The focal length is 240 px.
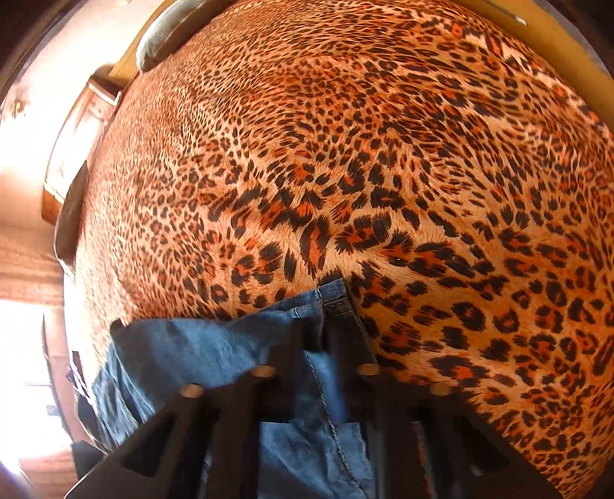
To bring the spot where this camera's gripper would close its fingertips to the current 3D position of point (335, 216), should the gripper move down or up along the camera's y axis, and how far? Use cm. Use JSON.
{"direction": "up", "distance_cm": 6.3}

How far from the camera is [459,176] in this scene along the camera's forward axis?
11.2cm

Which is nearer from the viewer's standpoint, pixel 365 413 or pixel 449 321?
pixel 365 413

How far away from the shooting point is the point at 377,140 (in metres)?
0.128

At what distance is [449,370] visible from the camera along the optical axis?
0.099m

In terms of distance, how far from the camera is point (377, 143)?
0.128 m

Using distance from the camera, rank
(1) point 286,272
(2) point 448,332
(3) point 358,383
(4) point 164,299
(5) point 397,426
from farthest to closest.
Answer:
(4) point 164,299
(1) point 286,272
(2) point 448,332
(3) point 358,383
(5) point 397,426

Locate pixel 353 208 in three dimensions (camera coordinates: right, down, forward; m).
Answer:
(0.025, -0.031, 0.132)

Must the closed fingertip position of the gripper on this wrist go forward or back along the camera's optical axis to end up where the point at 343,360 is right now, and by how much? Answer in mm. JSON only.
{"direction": "back", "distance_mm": 44}

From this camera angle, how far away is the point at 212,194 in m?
0.184

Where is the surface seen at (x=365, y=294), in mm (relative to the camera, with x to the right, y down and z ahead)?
(30, 18, 124)

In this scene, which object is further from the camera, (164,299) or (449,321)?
(164,299)

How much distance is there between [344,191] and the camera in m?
0.135

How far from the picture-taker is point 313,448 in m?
0.117

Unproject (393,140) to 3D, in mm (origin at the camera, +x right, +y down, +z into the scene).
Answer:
(51, -75, 124)

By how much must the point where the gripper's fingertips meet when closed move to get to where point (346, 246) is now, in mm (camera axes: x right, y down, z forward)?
(19, -45, 1)

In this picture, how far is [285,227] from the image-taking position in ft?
0.485

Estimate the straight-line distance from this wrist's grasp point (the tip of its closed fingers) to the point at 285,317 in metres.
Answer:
0.018

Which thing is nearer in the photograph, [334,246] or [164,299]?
[334,246]

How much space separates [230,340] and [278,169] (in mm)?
124

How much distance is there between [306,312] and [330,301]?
0.016 m

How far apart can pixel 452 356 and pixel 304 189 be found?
0.133 m

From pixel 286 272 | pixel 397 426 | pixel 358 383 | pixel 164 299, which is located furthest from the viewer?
pixel 164 299

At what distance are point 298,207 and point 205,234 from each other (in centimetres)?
8.7

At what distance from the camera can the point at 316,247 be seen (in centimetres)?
13.8

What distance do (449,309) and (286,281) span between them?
96 millimetres

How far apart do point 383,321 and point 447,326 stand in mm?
36
